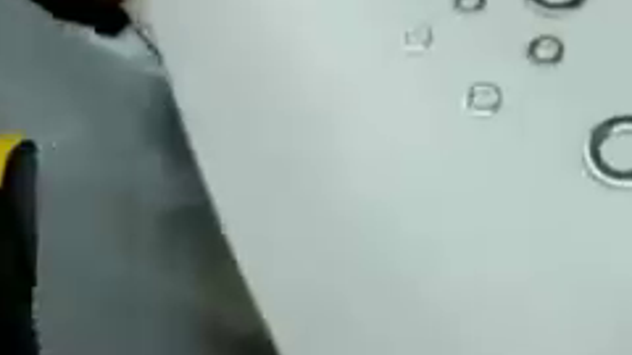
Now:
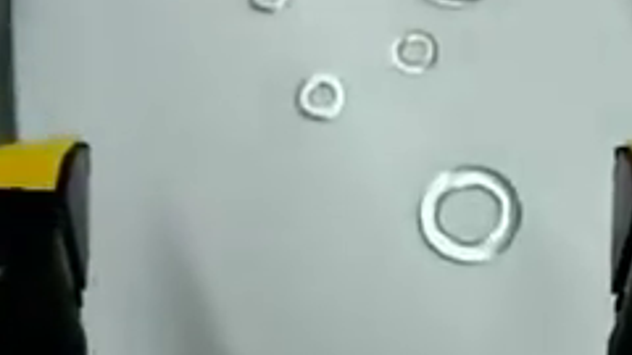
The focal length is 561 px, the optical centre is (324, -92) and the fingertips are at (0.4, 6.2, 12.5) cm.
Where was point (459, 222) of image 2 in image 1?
[617, 158]
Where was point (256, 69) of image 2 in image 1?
[421, 94]
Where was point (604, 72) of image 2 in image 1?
out of view
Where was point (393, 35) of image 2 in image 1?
[524, 43]
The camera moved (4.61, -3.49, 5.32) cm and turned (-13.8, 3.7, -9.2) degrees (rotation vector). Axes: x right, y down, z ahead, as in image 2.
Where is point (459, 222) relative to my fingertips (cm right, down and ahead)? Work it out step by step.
Match in image 1: (617, 158)
Lens distortion: too large to triangulate
Depth ≈ 16.3 cm
Right of the camera ≈ 4.5 cm
Down from the camera ≈ 10.5 cm
From the fingertips = (right, down, depth) − fingertips = (4.5, 10.5, 16.3) − (0.4, 6.2, 12.5) = (4.1, 4.3, 3.8) cm
Would closing now pinch that exact spot? no
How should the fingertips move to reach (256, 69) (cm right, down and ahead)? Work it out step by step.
Match in image 1: (421, 94)
Lens distortion: small
Without the rotation = (421, 94) rotated by (13.8, -3.7, 9.2) degrees = (361, -38)
Parallax in y = -38 − 69 = -107 px
Pixels from centre = -38 − (-92) = 54 px
Depth = (focal length × move down − pixels from centre × move ahead) ÷ parallax = (561 × (-3.49) − 54 × 5.32) ÷ (-107) = (-1957.89 − 287.28) ÷ (-107) = -2245.17 ÷ (-107) = 21.0 cm
Right of the camera ≈ -2.6 cm
Down from the camera ≈ 6.2 cm
From the fingertips = (right, down, depth) − fingertips = (-2.6, 6.2, 21.0) − (0.4, 6.2, 12.5) = (-3.0, 0.0, 8.5) cm
Would closing now pinch that exact spot? no
